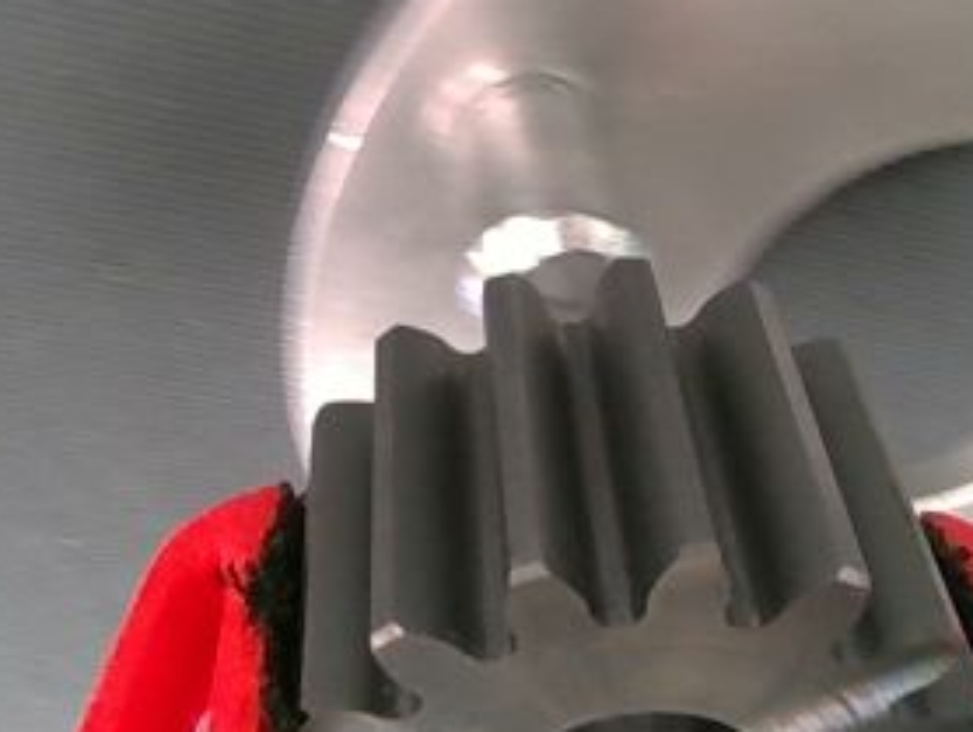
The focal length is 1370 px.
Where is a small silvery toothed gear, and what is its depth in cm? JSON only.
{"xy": [638, 663], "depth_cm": 7.3}
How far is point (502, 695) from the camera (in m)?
0.074
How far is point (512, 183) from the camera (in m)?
0.118
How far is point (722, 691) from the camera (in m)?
0.075
